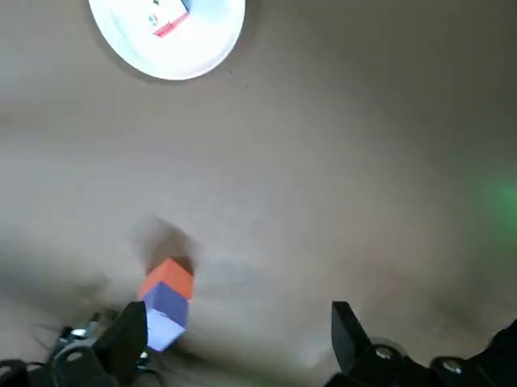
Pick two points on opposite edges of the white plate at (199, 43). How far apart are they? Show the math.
Actual size ≈ 16.1 cm
Edges: (106, 39), (237, 39)
Size in pixels = 237 − 106 = 131 px
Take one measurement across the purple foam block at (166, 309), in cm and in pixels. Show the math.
Actual size ≈ 9.0 cm
Edges: (163, 282), (170, 344)
Size in pixels = √((170 − 163)² + (344 − 282)²) = 62 px
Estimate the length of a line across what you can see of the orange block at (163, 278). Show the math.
Actual size ≈ 7.7 cm
Edges: (146, 278), (192, 279)
Size in pixels = √((192 − 146)² + (279 − 278)²) = 46 px
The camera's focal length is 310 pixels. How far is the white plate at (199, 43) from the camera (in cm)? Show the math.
Distance from the camera = focal length × actual size / size in pixels = 310 × 16.1 / 131 = 38.1 cm
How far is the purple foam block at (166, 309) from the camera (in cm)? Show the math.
Distance from the camera = focal length × actual size / size in pixels = 310 × 9.0 / 62 = 45.0 cm
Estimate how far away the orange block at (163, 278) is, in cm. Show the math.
Distance from the camera = focal length × actual size / size in pixels = 310 × 7.7 / 46 = 51.9 cm
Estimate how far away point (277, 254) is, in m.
0.55
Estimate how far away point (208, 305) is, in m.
0.57
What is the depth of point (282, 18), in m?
0.41
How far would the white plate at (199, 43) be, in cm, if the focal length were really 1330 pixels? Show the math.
Distance from the camera = focal length × actual size / size in pixels = 1330 × 16.1 / 131 = 163.5 cm
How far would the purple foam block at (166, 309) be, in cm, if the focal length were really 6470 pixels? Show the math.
Distance from the camera = focal length × actual size / size in pixels = 6470 × 9.0 / 62 = 939.2 cm
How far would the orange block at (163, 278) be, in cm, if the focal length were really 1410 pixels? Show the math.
Distance from the camera = focal length × actual size / size in pixels = 1410 × 7.7 / 46 = 236.0 cm
